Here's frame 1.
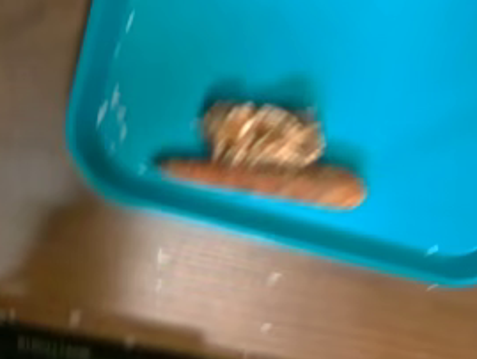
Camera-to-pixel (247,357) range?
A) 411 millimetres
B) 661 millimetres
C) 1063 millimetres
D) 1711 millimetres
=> A
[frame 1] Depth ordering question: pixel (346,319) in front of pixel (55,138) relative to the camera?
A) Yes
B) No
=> B
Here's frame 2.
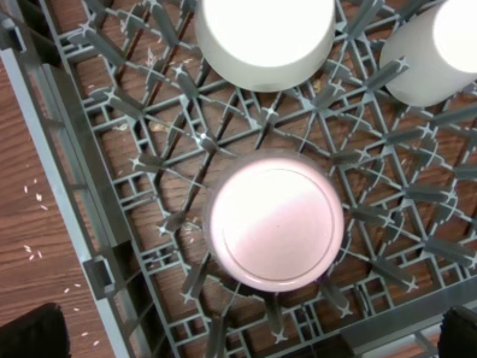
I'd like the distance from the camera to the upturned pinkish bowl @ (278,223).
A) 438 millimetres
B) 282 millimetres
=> B
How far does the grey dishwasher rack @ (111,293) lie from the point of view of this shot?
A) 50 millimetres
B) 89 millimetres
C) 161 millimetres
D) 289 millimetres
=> D
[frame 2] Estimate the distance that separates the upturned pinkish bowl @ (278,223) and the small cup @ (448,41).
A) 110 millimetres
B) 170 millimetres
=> B
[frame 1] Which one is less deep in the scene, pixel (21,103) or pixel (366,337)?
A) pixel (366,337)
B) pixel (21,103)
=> B
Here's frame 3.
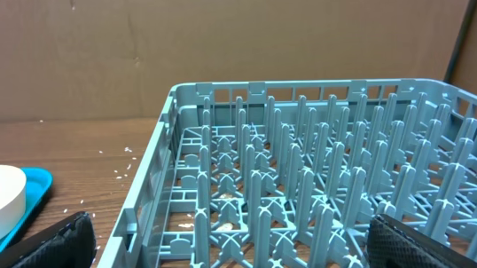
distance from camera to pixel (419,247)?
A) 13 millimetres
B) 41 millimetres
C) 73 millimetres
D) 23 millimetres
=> C
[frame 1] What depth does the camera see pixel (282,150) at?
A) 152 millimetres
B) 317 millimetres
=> B
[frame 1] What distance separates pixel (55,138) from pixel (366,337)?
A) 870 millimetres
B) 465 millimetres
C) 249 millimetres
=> C
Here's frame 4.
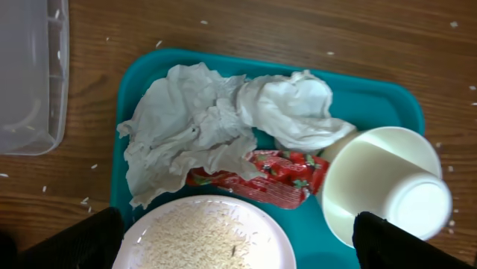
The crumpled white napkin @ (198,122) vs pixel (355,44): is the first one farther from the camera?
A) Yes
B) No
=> B
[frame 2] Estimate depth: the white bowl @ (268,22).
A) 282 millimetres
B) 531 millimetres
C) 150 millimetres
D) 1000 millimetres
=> A
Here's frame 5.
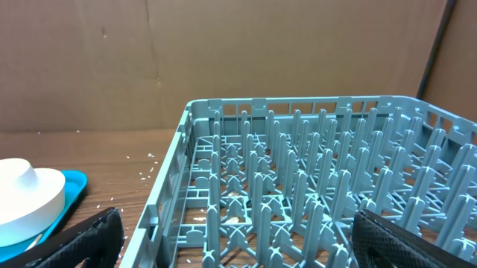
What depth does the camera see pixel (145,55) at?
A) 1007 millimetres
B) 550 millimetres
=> B
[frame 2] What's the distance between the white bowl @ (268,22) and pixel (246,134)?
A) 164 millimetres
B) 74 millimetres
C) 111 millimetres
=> C
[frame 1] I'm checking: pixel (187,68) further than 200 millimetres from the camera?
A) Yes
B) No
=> A
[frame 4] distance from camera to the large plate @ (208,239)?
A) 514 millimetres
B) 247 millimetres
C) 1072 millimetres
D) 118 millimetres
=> B
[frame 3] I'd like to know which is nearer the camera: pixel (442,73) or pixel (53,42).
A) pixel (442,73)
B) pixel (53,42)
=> B
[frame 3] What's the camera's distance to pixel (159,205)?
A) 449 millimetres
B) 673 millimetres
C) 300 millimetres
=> C
